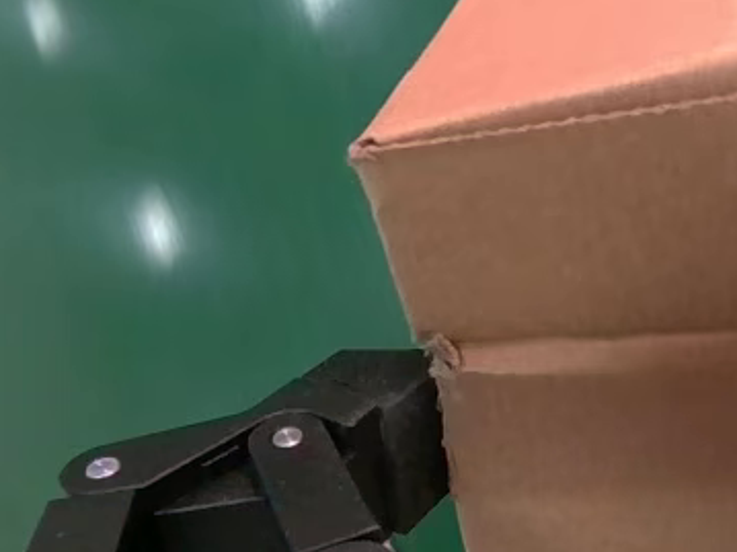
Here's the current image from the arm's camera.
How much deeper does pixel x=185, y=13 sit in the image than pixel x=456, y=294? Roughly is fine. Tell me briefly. The front-to-back separation from pixel x=456, y=294 back to pixel x=185, y=13 is 43 cm.
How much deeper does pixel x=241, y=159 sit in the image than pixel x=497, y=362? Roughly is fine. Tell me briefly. The front-to-back separation from pixel x=497, y=362 back to pixel x=241, y=159 is 43 cm.
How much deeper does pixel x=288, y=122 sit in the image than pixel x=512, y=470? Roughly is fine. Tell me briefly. The front-to-back separation from pixel x=512, y=470 back to pixel x=288, y=122 is 41 cm.
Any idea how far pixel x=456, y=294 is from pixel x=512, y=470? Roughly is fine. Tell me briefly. Pixel x=456, y=294 and pixel x=512, y=470 are 3 cm apart.
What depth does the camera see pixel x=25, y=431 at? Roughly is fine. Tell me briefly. Pixel x=25, y=431 lies at roughly 63 cm from the camera.
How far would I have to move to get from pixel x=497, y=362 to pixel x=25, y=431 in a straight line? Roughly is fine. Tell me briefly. The segment joining pixel x=497, y=362 and pixel x=25, y=431 has a length of 55 cm.
